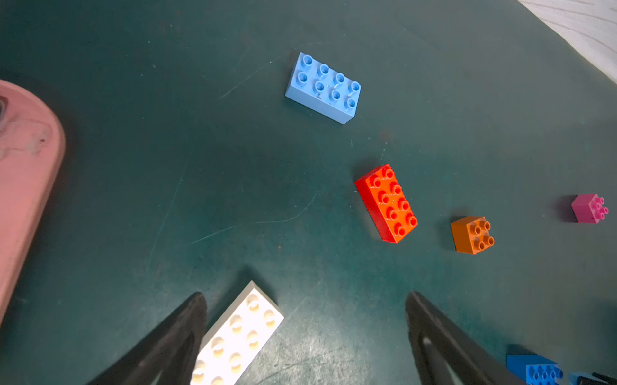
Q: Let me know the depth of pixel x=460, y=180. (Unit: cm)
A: roughly 25.7 centimeters
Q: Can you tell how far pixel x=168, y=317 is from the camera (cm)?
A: roughly 7.7 centimeters
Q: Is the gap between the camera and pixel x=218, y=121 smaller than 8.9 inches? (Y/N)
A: Y
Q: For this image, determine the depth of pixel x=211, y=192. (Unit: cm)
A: roughly 16.4 centimeters
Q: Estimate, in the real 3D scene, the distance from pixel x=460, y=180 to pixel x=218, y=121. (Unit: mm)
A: roughly 270 millimeters
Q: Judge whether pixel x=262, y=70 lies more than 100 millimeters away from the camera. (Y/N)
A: Y
